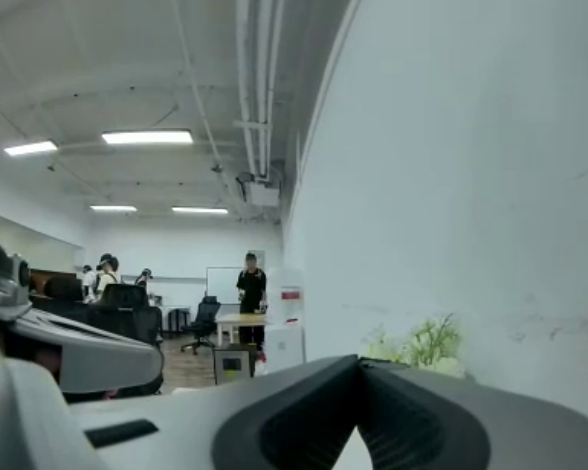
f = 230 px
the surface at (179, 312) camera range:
21.3ft.
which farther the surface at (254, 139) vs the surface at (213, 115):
The surface at (213, 115).
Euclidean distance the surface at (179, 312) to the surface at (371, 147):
24.0ft.
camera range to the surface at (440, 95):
0.9ft.
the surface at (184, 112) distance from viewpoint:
11.4ft.
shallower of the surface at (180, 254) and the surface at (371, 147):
The surface at (371, 147).
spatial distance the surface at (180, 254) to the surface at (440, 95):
24.4ft.
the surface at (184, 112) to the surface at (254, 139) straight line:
4.9ft.
